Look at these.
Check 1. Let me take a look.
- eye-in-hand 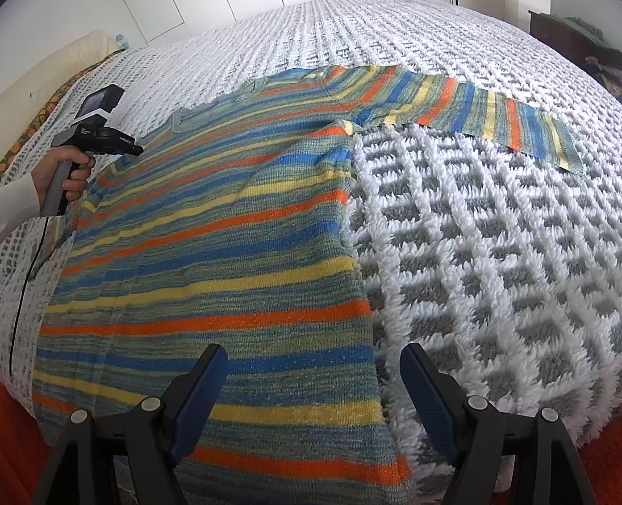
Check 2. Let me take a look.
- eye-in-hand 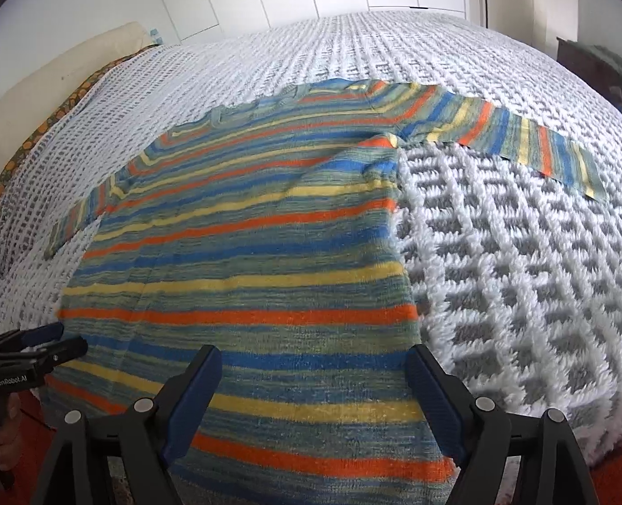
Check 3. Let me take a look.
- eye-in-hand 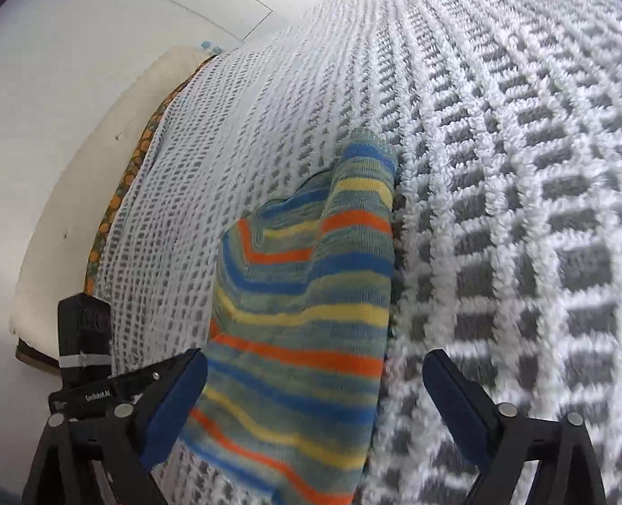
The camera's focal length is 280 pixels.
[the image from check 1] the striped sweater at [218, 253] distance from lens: 17.7 cm
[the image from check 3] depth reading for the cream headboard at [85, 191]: 74.1 cm
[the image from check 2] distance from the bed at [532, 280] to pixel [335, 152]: 19.2 cm
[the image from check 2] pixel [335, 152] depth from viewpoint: 24.1 cm
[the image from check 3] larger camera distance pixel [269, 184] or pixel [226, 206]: Pixel [226, 206]
